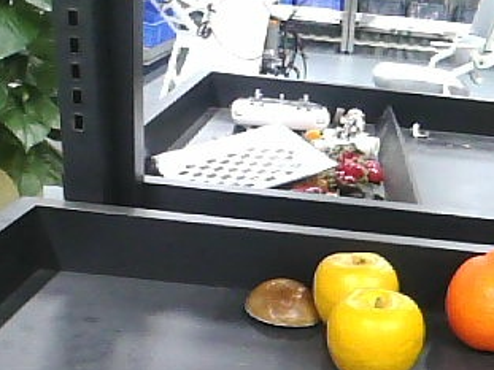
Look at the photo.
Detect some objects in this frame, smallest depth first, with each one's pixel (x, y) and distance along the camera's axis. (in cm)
- yellow apple: [337, 275], 71.8 cm
- white perforated plastic sheet: [266, 156], 113.7 cm

